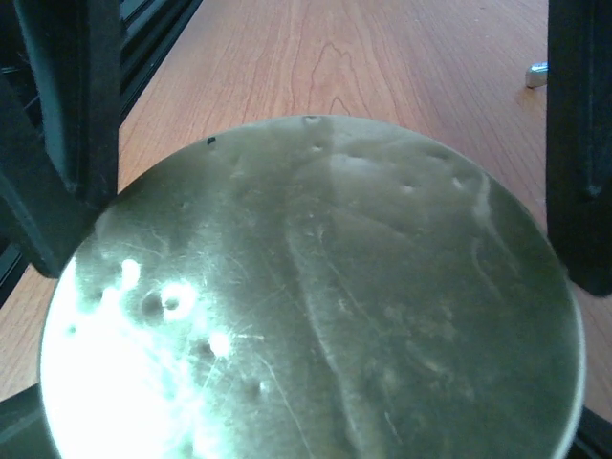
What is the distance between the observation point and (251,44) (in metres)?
0.29

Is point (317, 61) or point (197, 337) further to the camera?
point (317, 61)

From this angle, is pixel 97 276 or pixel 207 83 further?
pixel 207 83

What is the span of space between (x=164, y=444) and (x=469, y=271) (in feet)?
0.16

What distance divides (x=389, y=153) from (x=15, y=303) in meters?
0.14

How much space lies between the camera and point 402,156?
3.05 inches

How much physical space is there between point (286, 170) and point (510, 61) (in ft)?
0.91

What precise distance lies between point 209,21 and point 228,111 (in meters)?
0.15

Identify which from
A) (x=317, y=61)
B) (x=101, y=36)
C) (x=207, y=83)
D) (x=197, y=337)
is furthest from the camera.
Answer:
(x=317, y=61)

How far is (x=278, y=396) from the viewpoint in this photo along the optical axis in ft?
0.16

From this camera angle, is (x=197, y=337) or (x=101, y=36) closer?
(x=197, y=337)

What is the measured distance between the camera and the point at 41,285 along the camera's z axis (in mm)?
135

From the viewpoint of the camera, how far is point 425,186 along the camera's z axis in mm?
71

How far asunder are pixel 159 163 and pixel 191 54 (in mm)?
231

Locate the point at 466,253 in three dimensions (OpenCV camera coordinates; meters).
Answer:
(0.026, 0.004, 0.061)

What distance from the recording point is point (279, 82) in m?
0.24

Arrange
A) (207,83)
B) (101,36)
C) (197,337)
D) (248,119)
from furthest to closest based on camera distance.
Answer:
(207,83) → (248,119) → (101,36) → (197,337)

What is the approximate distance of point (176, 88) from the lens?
0.24 meters

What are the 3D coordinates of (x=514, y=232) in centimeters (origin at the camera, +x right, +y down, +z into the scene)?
(3.5, 0.1, 6.3)

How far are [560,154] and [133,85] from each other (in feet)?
0.99

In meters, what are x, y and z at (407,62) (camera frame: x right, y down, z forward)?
(0.074, -0.121, 0.271)

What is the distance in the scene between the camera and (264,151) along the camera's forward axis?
0.08m

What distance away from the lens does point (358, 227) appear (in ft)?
0.22
